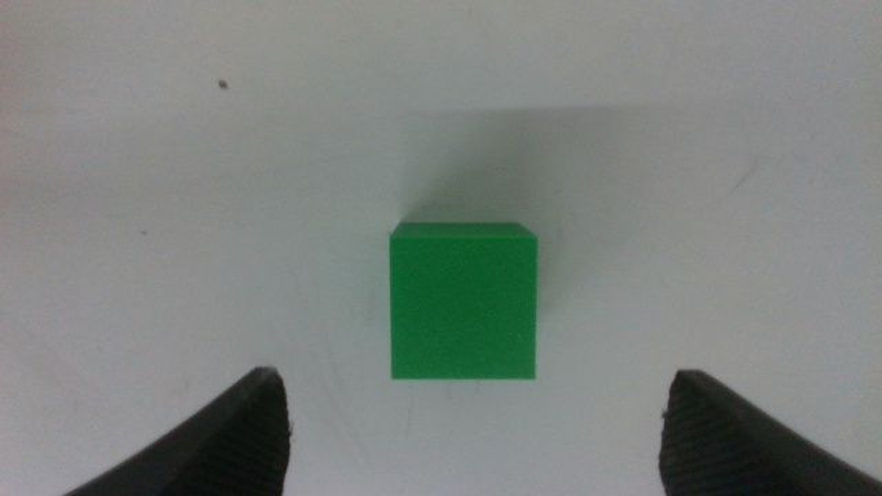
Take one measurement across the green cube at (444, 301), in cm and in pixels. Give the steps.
Real size ≈ 4.8 cm
Edge pixels: (390, 301), (536, 301)
Apparent size = 536 - 390 = 146 px
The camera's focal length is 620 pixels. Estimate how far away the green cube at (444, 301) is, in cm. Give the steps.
Depth = focal length × real size / apparent size = 620 × 4.8 / 146 = 20.4 cm
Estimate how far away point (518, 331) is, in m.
0.204
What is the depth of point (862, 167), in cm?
25.0
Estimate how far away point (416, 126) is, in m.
0.246
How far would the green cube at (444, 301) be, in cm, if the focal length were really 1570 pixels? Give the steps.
Depth = focal length × real size / apparent size = 1570 × 4.8 / 146 = 51.6 cm
